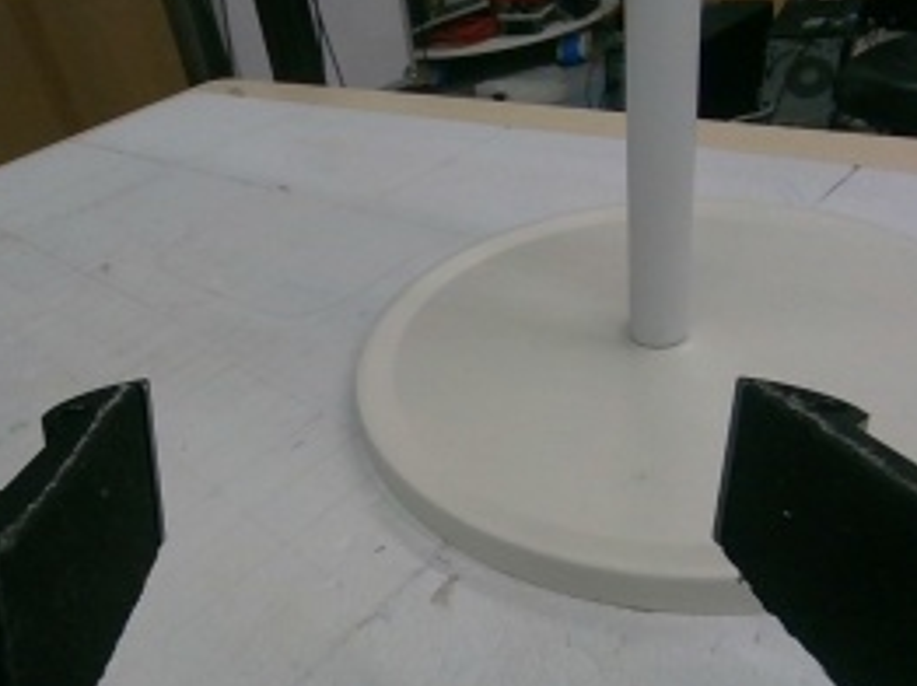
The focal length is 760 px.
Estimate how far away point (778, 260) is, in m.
0.27
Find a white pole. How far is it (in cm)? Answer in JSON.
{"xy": [652, 278], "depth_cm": 23.5}
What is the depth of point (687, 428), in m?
0.21
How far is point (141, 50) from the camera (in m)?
1.61
